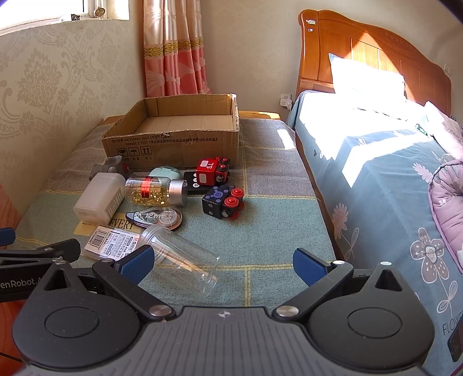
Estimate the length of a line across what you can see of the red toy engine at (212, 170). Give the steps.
Real size ~ 5.1 cm
Edges: (196, 169), (228, 172)
Apparent size = sqrt((228 - 196)**2 + (172 - 169)**2) = 32 px
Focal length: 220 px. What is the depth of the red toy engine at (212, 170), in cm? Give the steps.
Distance = focal length * real size / apparent size = 220 * 5.1 / 32 = 35.1 cm
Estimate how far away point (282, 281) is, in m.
0.237
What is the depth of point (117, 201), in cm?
30.9
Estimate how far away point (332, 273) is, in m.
0.076
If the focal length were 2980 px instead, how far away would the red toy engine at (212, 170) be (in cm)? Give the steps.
Distance = focal length * real size / apparent size = 2980 * 5.1 / 32 = 474.9 cm
